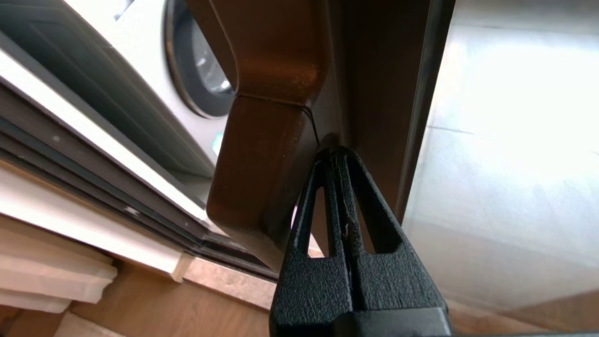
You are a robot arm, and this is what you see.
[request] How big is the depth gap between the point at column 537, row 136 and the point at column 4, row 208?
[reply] The point at column 537, row 136 is farther by 23.0 inches.
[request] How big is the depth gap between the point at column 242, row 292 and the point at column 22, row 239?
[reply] The point at column 242, row 292 is farther by 10.8 inches.
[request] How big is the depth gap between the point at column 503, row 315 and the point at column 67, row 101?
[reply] The point at column 503, row 315 is farther by 14.5 inches.
